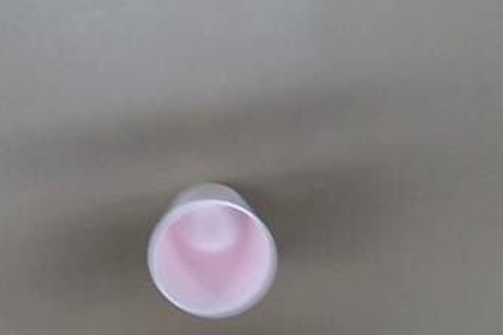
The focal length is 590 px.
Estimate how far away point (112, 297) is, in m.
0.456
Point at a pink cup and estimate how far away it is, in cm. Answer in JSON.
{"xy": [211, 247], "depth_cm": 43.1}
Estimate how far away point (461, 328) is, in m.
0.464
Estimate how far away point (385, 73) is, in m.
0.417
